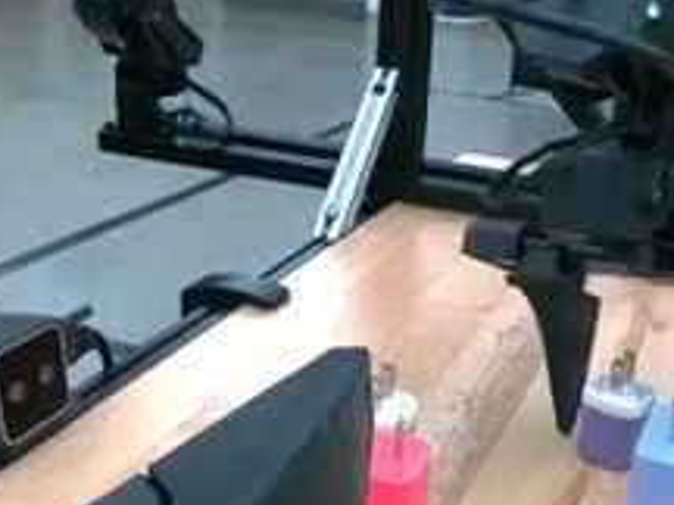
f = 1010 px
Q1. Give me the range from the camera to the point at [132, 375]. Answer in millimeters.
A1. Somewhere near 534 millimeters.

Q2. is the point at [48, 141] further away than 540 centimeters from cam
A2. no

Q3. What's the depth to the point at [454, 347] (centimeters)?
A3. I'd say 57.5 centimeters.

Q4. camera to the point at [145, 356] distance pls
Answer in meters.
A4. It's roughly 0.554 meters from the lens.

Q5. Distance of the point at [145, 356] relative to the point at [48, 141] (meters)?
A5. approx 3.188 meters

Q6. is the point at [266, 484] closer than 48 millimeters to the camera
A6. no

